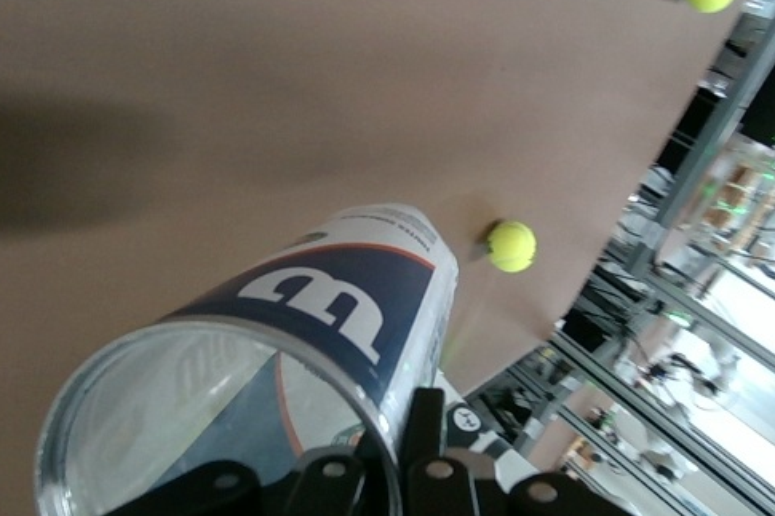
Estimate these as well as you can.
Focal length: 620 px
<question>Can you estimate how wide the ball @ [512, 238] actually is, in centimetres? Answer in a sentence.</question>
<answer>The width of the ball @ [512, 238] is 6.2 centimetres.</answer>
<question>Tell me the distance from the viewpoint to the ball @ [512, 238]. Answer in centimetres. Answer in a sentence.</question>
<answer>From where the picture was taken, the ball @ [512, 238] is about 80.9 centimetres away.</answer>
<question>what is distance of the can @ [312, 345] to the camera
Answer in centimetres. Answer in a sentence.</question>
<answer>The camera is separated from the can @ [312, 345] by 12.7 centimetres.</answer>
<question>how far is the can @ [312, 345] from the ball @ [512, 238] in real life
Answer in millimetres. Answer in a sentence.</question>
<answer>The can @ [312, 345] lies at a distance from the ball @ [512, 238] of about 691 millimetres.</answer>
